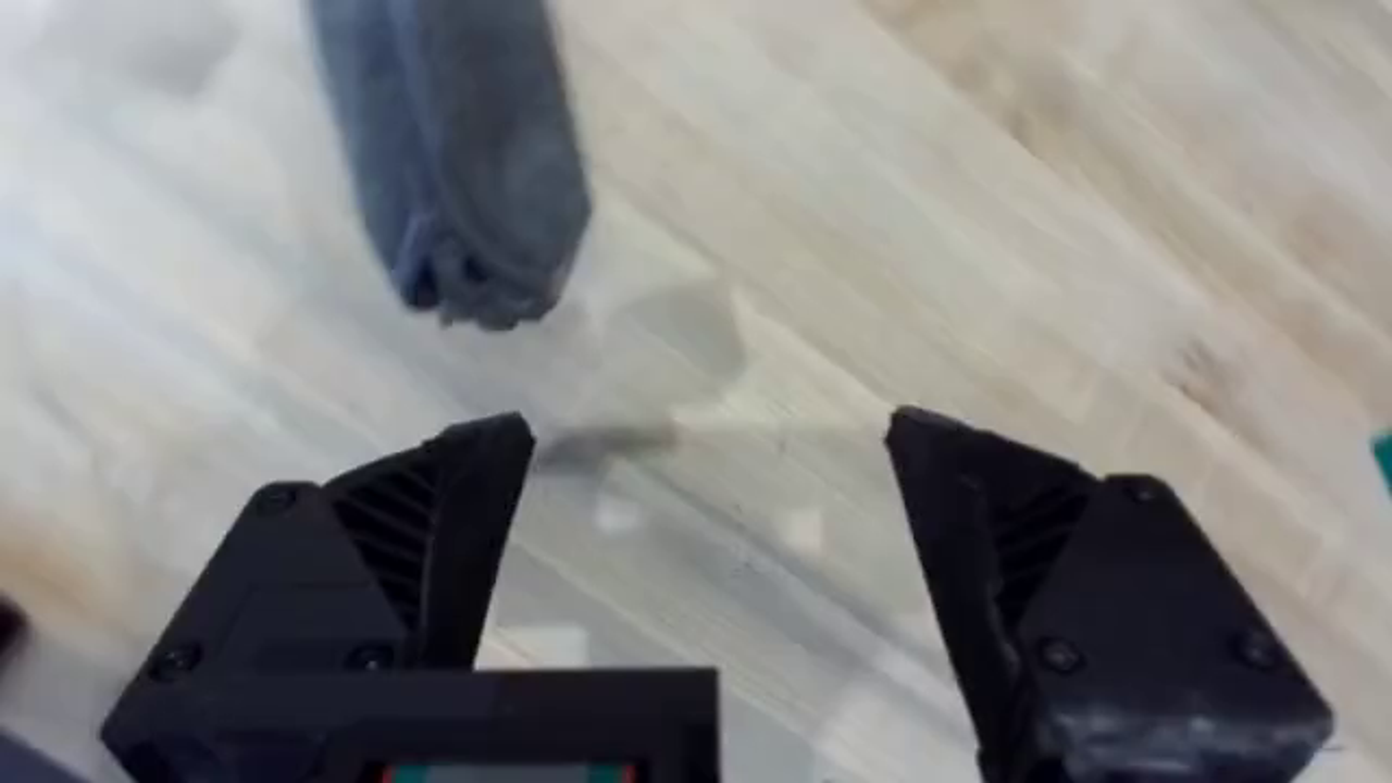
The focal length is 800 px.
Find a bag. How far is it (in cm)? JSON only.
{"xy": [464, 159], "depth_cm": 27.6}
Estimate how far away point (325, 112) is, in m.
0.33
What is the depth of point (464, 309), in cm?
30.3
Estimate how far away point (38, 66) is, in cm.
31.4
